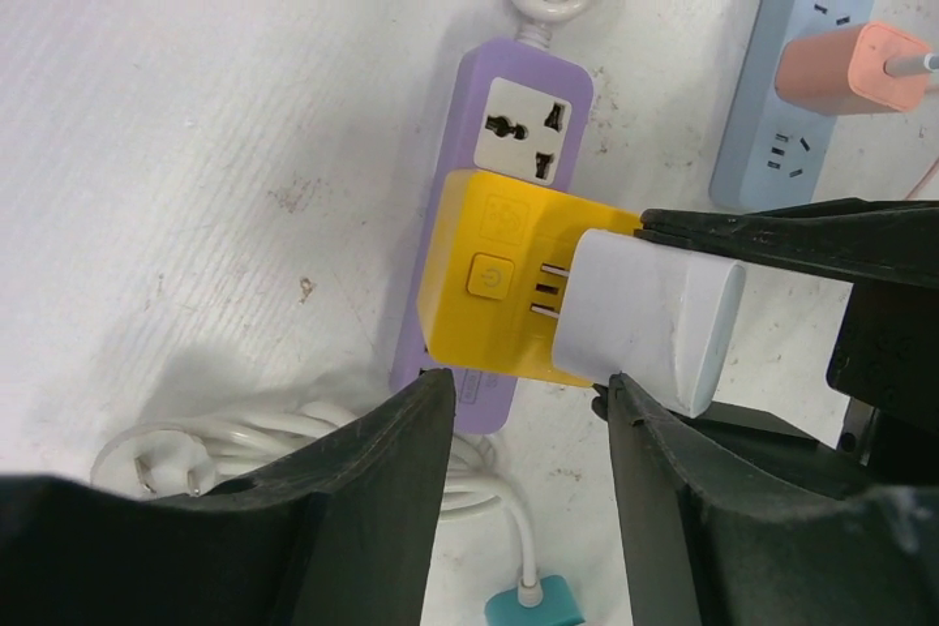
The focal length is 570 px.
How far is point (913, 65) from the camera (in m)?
0.214
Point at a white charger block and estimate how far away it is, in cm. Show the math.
Pixel: (651, 303)
Endpoints: (564, 300), (728, 342)
Apparent size = √((728 − 564)² + (342 − 300)²) = 169 px
True size ≈ 4.5 cm
Distance from the camera = focal length × true size ÷ apparent size = 570 × 4.5 ÷ 169 = 15.2 cm
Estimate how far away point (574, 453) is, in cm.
30.5
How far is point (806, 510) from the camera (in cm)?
4.1
